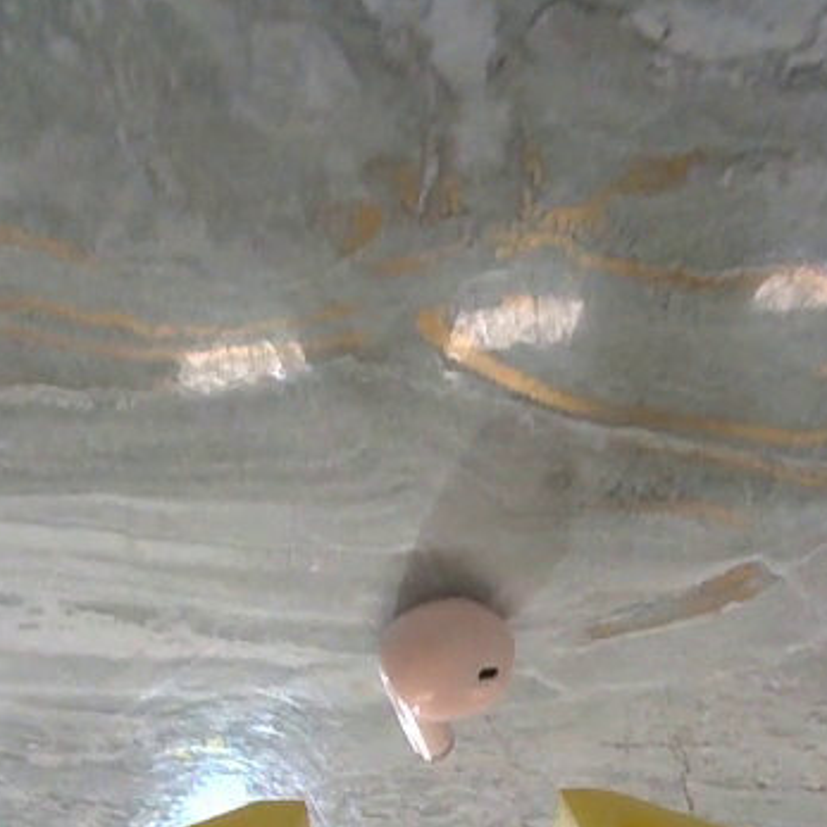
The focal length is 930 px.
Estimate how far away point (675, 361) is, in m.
0.092
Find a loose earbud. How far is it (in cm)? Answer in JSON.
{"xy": [446, 658], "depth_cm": 11.4}
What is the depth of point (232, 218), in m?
0.087
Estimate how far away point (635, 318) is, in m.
0.089
